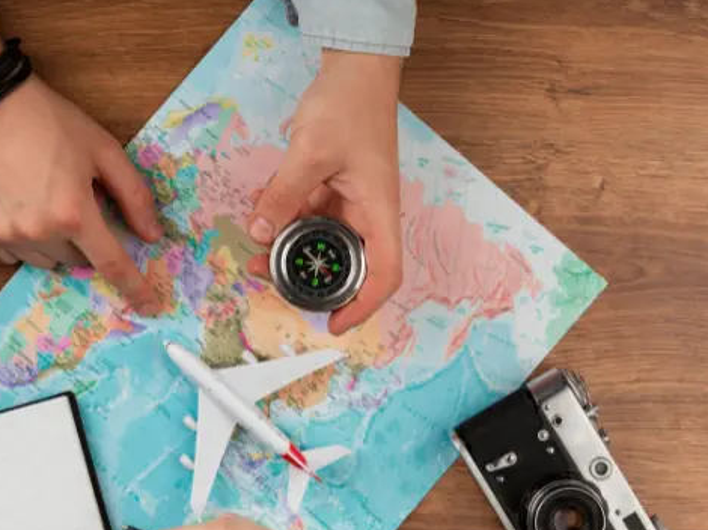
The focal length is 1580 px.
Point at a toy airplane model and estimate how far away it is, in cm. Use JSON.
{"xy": [243, 411], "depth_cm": 98.1}
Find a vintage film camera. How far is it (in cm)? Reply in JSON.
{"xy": [561, 493], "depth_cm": 96.0}
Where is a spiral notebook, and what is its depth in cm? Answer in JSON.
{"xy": [21, 526], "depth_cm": 99.6}
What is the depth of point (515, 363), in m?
1.002
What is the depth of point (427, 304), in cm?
100.3
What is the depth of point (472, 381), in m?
1.003
